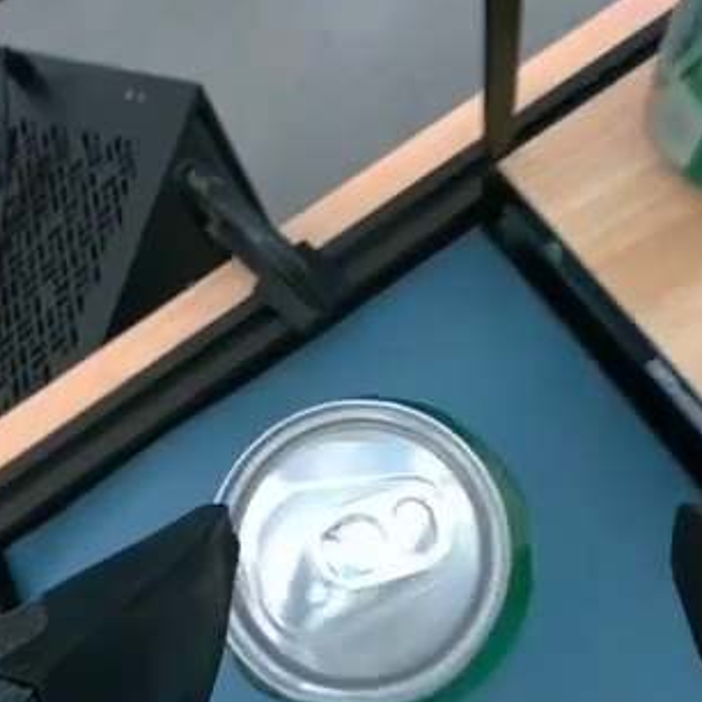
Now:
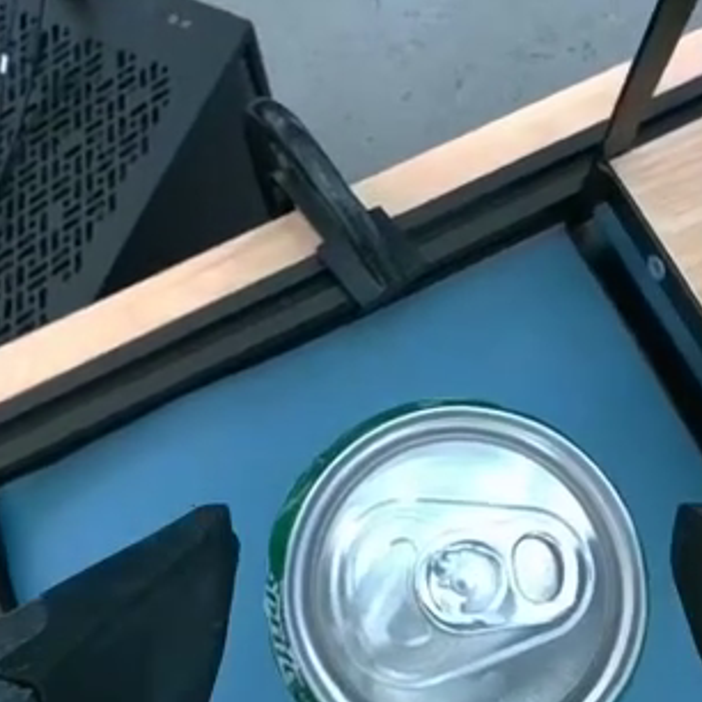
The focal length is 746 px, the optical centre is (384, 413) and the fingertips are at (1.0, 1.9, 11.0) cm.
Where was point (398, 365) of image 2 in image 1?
[346, 379]
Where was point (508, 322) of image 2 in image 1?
[444, 322]
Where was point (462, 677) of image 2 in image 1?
[360, 625]
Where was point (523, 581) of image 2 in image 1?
[403, 537]
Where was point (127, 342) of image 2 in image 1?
[99, 400]
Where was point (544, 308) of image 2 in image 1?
[476, 304]
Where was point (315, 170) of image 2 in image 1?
[240, 219]
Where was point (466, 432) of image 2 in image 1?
[344, 423]
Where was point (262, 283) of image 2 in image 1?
[210, 327]
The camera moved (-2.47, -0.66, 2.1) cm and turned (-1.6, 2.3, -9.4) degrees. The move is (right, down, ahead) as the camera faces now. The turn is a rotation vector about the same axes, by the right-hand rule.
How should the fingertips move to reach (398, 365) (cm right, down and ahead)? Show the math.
In image 1: (346, 379)
Lens distortion: small
Without the rotation = (346, 379) rotated by (1.6, -2.3, 9.4) degrees = (324, 350)
Disparity in x = 324 - 398 = -74 px
Pixels from centre = 324 - 384 = -60 px
Depth = (focal length * move right - pixels from centre * move ahead) / disparity = (746 * (-2.47) - (-60) * 2.1) / (-74) = (-1842.62 - (-126)) / (-74) = -1716.62 / (-74) = 23.2 cm
Right of the camera = (x - centre x) * depth / focal length = (398 - 384) * 23.2 / 746 = 0.4 cm
Down from the camera = (y - centre y) * depth / focal length = (365 - 413) * 23.2 / 746 = -1.5 cm
From the fingertips = (right, down, depth) - fingertips = (0.4, -1.5, 23.2) - (1.0, 1.9, 11.0) = (-0.6, -3.4, 12.2) cm
Between the fingers? no
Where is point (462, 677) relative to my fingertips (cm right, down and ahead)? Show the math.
In image 1: (360, 625)
Lens distortion: small
Without the rotation = (360, 625) rotated by (1.6, -2.3, 9.4) degrees = (298, 594)
Disparity in x = 298 - 462 = -164 px
Pixels from centre = 298 - 384 = -86 px
Depth = (focal length * move right - pixels from centre * move ahead) / disparity = (746 * (-2.47) - (-86) * 2.1) / (-164) = (-1842.62 - (-180.6)) / (-164) = -1662.02 / (-164) = 10.1 cm
Right of the camera = (x - centre x) * depth / focal length = (462 - 384) * 10.1 / 746 = 1.1 cm
Down from the camera = (y - centre y) * depth / focal length = (677 - 413) * 10.1 / 746 = 3.6 cm
From the fingertips = (right, down, depth) - fingertips = (1.1, 3.6, 10.1) - (1.0, 1.9, 11.0) = (0.1, 1.7, -0.9) cm
Between the fingers? maybe
